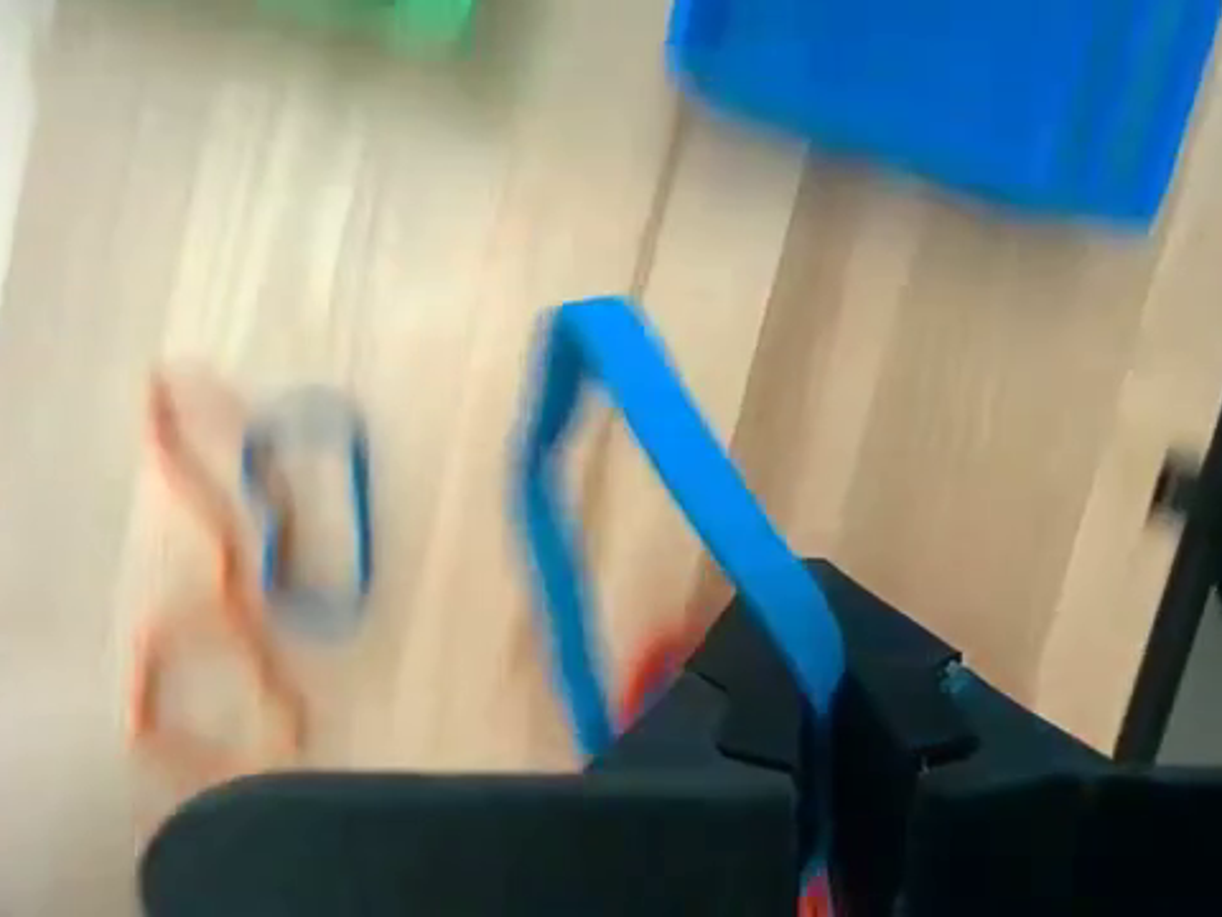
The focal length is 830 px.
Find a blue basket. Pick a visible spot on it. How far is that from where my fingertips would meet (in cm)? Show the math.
Where the fingertips would meet: at (788, 611), depth ≈ 11.0 cm
Blue basket: at (1006, 98), depth ≈ 28.8 cm
Ahead = object depth - fingertip depth = 28.8 - 11.0 = 17.8 cm
Right of the fingertips ≈ 9.3 cm
Down from the fingertips ≈ -14.9 cm
Distance = √(ahead² + right² + down²) = √(17.8² + 9.3² + (-14.9)²) = 25.0 cm
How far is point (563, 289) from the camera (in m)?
0.277
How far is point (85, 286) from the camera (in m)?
0.256
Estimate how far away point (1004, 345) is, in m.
0.301
